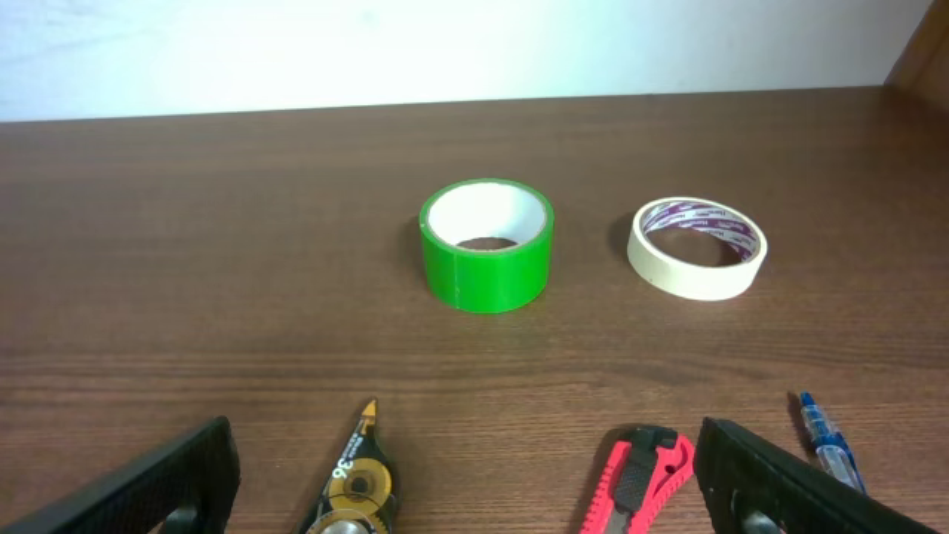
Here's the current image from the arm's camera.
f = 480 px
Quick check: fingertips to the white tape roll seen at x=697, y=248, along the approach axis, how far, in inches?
10.5 in
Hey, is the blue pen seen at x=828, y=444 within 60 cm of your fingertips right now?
yes
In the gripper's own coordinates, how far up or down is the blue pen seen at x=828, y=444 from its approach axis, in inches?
4.3 in down
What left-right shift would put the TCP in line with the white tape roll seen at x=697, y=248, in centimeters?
17.1 cm to the right
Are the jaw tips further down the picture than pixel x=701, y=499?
no
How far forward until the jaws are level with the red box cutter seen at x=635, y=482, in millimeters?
90 mm
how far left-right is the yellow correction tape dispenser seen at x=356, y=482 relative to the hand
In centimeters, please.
5.4 cm to the left
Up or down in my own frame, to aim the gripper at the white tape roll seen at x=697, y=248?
down
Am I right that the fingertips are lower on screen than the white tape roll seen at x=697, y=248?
yes
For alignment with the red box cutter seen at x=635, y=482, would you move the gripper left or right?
right
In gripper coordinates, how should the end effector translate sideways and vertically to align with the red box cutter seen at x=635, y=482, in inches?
3.0 in to the right / 4.5 in down
